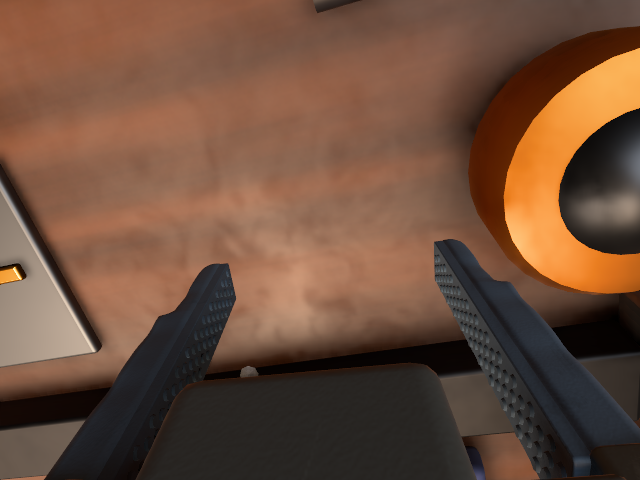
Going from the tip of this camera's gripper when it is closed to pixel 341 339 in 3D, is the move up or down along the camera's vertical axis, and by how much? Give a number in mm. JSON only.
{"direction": "down", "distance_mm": 47}

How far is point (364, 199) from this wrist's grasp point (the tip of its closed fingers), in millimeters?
57

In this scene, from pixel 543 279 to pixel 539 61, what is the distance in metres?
0.084

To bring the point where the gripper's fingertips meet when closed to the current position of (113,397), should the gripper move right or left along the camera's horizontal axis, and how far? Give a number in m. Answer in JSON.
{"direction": "left", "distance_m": 0.053}

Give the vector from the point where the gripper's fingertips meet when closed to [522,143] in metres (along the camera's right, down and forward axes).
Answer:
(0.065, -0.046, -0.024)

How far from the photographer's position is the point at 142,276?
9.58 inches

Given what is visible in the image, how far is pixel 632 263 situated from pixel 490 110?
7.9 cm

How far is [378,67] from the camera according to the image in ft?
0.606

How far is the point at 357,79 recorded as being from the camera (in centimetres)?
18.8

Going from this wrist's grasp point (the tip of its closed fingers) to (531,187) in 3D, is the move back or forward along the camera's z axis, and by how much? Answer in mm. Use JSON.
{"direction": "back", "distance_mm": 20}

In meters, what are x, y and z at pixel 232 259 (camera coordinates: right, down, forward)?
(-0.049, 0.011, 0.233)

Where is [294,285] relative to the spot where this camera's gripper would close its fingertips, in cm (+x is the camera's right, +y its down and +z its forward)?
(-1.9, 1.3, 6.8)

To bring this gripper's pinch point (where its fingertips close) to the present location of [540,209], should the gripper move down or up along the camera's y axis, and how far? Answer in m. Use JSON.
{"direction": "up", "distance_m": 0.023}

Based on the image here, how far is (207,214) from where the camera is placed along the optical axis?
0.731ft

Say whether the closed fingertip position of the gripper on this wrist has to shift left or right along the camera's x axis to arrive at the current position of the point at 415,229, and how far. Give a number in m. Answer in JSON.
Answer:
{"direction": "right", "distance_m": 0.044}

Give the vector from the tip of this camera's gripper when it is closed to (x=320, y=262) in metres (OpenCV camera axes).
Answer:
(-0.005, 0.000, 0.060)

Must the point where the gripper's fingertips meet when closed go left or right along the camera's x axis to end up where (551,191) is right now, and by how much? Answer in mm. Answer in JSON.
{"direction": "right", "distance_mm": 77}

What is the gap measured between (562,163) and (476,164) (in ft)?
0.111

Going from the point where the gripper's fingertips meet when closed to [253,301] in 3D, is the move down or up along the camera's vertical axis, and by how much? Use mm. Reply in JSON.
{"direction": "down", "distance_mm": 23}

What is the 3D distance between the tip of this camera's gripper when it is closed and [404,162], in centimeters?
7.0
